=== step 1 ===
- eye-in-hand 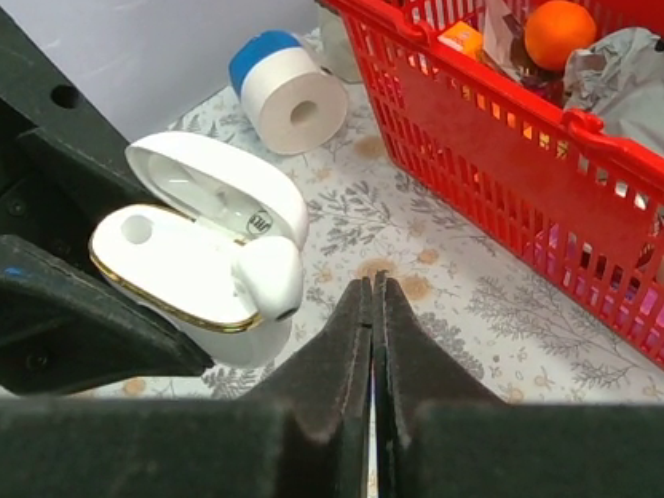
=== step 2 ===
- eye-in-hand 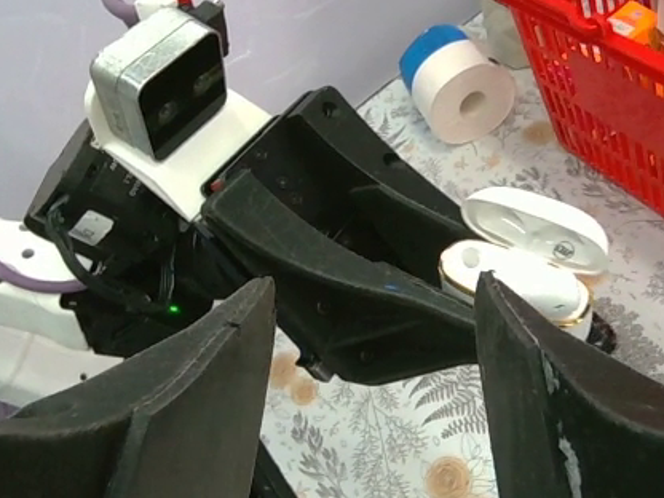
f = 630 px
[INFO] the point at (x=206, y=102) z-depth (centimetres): 24
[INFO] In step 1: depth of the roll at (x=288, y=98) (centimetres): 68
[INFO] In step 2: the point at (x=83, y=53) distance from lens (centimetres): 70
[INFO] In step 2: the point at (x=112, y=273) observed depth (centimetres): 33
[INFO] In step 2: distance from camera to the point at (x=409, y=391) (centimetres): 61
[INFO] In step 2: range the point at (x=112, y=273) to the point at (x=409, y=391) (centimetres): 36
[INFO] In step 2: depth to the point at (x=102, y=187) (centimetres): 29
